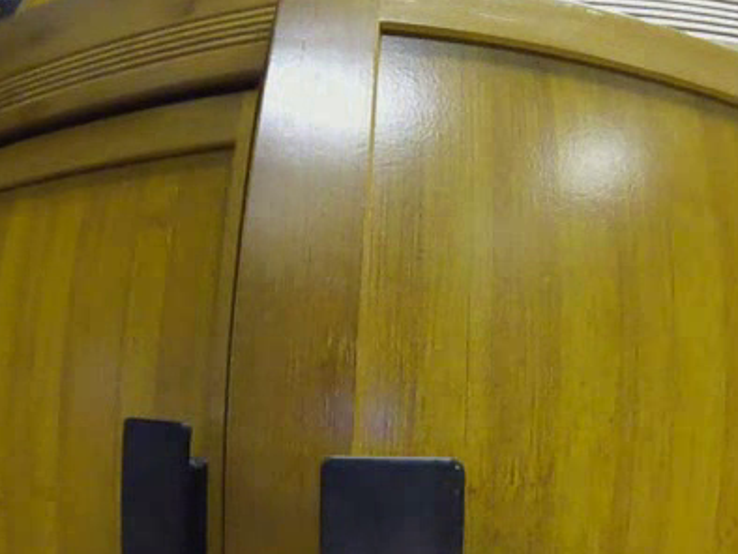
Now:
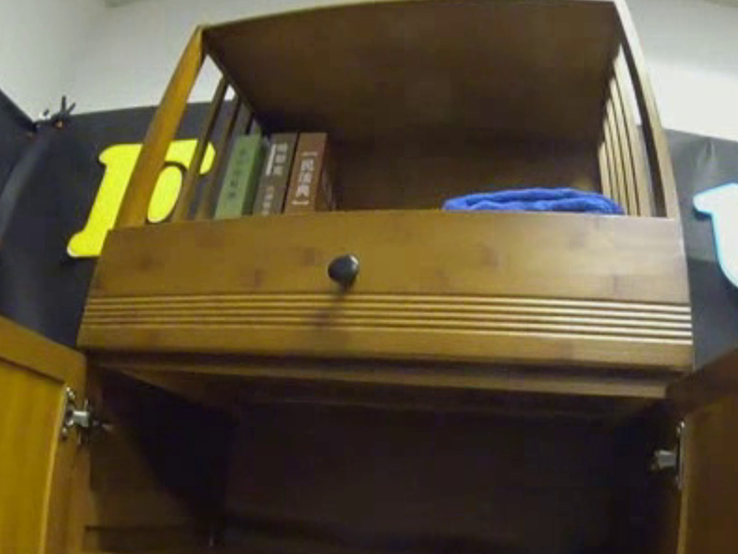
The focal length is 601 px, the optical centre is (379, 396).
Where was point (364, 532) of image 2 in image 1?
hidden
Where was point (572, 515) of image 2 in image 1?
hidden
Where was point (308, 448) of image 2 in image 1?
hidden
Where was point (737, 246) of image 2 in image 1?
out of view
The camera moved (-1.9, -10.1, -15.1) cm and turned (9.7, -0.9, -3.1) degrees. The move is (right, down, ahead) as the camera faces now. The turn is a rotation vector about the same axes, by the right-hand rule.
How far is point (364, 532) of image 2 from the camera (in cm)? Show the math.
In image 1: hidden, so can't triangulate
Depth by eye ≈ 82.7 cm
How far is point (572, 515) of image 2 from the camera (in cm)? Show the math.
In image 1: hidden, so can't triangulate
Depth by eye ≈ 79.1 cm
